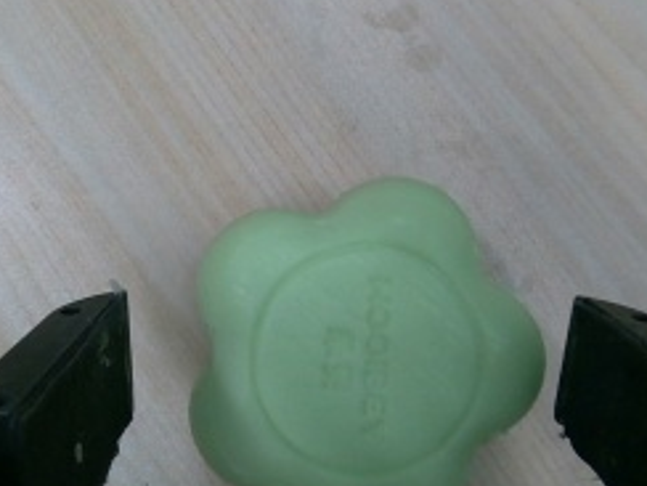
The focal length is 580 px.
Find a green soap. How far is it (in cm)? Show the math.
Location: (377, 367)
Edge pixels: (214, 345), (542, 366)
Size in the image = √((542 - 214)² + (366 - 345)²) = 329 px
Physical size ≈ 5.9 cm
Distance = focal length · physical size / size in the image = 580 · 5.9 / 329 = 10.4 cm
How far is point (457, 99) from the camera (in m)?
0.13
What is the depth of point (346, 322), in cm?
10.0
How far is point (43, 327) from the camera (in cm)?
8.1
